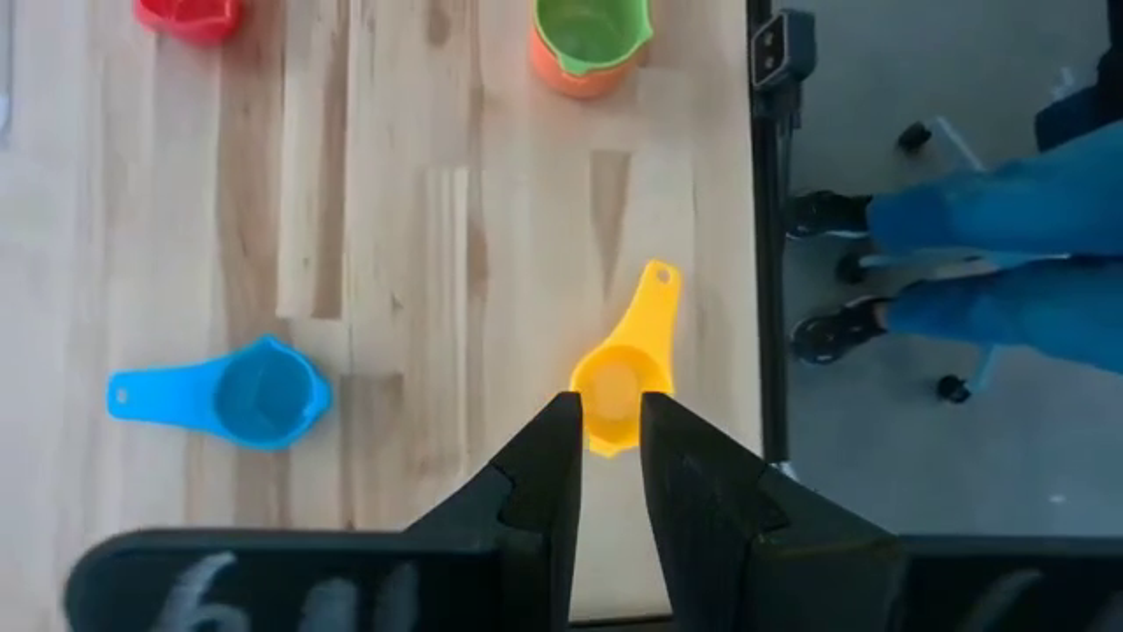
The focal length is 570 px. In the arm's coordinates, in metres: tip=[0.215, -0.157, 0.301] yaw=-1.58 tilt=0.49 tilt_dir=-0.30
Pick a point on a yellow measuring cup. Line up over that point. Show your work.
Yellow measuring cup: pixel (622, 371)
Where the gripper would land: (518, 399)
Error right in the image ≈ 0.071 m
Error up in the image ≈ 0.019 m
Image right, in the arm's axes = (cos(yaw), sin(yaw)) = (cos(-1.58), sin(-1.58)) = (-0.009, -1.000)
Image up, in the arm's axes = (-sin(yaw), cos(yaw)) = (1.000, -0.009)
Move = error right × image right + error up × image up = 0.071 × (-0.009, -1.000) + 0.019 × (1.000, -0.009) = (0.018, -0.071) m
Target = tip + move = (0.215, -0.157) + (0.018, -0.071) = (0.233, -0.228) m
Length of the move = √(0.018² + (-0.071)²) = 0.073 m
Lined up before moving (within 0.02 m)? 0.073 ≥ 0.02, so no
